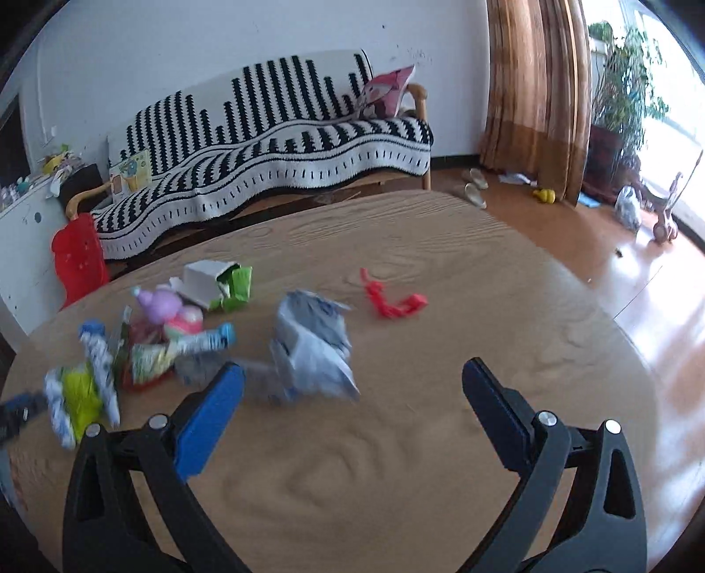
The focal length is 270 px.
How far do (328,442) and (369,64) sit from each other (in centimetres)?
167.9

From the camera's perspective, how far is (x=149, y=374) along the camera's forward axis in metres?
0.172

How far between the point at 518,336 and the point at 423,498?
0.154 m

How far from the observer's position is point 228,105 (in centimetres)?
105.8

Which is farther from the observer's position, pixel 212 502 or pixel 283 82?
pixel 283 82

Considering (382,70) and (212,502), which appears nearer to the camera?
(212,502)

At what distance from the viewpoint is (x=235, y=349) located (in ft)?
0.750

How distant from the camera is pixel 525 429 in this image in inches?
2.38

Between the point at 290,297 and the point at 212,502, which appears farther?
the point at 290,297

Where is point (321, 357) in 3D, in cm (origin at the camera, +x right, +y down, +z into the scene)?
(-2.0, 4.1, 15.9)

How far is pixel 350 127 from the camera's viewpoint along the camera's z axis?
89.0 centimetres

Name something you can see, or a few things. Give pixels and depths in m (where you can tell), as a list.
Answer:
- red scrap (391,310): 0.239 m
- crumpled grey-blue bag (313,348): 0.161 m
- wooden floor (617,247)

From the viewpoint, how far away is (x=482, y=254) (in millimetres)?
293

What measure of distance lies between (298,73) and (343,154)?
75.2 centimetres

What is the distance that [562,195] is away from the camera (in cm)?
132.3

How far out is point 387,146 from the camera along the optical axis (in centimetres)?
89.9

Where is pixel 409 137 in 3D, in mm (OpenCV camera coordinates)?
(210, -583, 905)

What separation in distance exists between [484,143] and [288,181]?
66.56 inches
